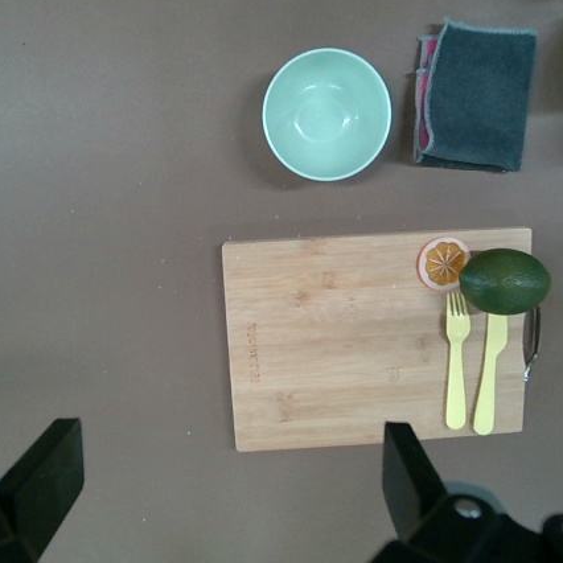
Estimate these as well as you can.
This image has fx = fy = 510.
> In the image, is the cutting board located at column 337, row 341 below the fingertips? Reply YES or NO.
NO
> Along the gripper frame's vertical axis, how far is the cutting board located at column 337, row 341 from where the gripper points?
3.4 in down
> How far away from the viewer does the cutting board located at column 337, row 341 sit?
21.8 in
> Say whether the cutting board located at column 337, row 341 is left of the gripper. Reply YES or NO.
NO
